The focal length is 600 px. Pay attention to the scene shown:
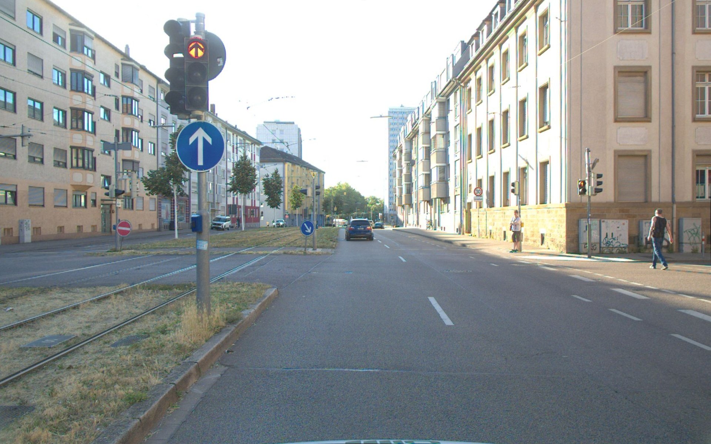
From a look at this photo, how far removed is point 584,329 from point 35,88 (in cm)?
4107

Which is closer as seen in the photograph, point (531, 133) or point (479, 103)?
point (531, 133)

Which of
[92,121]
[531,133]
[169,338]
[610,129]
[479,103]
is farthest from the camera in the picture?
[92,121]

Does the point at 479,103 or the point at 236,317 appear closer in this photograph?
the point at 236,317

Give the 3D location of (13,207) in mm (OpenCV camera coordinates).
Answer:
(-21526, -679, 36954)

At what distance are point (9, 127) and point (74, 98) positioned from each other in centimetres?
865

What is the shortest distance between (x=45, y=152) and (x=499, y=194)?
3043 centimetres

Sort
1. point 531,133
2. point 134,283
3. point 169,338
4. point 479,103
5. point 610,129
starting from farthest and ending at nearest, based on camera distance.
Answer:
point 479,103, point 531,133, point 610,129, point 134,283, point 169,338

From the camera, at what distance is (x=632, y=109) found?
83.5ft

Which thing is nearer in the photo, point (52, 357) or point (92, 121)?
point (52, 357)

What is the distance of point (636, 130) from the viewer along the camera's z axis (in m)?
25.2

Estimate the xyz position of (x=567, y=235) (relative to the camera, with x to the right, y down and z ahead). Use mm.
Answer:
(8675, 675, 25182)

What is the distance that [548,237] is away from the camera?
2724 centimetres

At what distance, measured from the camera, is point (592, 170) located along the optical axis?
82.7 feet

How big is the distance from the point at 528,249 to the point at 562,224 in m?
1.92

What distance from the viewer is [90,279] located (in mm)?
14205

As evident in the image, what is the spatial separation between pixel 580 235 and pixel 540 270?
8826 millimetres

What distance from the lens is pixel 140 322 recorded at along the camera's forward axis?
8.30 m

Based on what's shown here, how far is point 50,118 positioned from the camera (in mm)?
41578

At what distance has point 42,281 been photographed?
1392 cm

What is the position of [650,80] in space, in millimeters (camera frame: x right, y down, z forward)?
(12197, -5574, 25237)

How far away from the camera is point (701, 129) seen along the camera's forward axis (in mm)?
25265

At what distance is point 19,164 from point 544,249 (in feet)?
105
